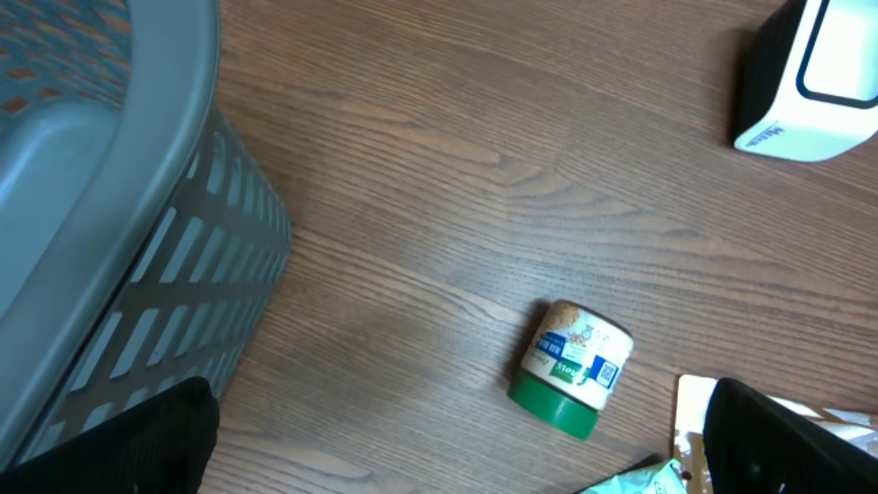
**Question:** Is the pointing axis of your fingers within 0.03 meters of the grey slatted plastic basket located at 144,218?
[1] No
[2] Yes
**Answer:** [1]

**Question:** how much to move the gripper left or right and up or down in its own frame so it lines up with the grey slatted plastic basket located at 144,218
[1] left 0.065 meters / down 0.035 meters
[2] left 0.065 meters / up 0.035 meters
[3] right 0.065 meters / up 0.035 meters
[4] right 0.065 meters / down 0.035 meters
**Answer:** [2]

